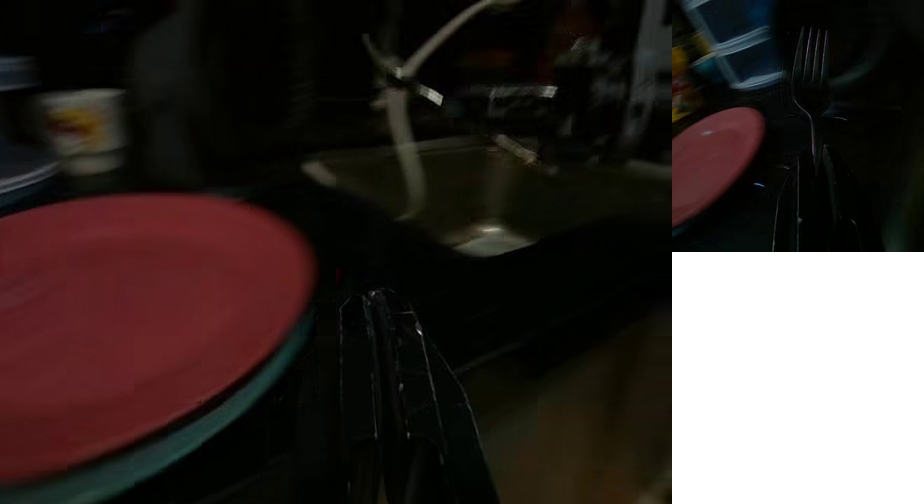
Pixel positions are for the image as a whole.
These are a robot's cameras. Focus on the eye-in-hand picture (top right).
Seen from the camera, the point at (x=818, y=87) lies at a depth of 13.6 cm.
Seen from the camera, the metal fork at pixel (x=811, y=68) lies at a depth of 14.0 cm.
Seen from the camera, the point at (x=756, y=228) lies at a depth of 20.0 cm.
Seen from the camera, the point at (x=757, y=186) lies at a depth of 24.2 cm.
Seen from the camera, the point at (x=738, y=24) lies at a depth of 45.8 cm.
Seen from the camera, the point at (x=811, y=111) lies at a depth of 13.0 cm.
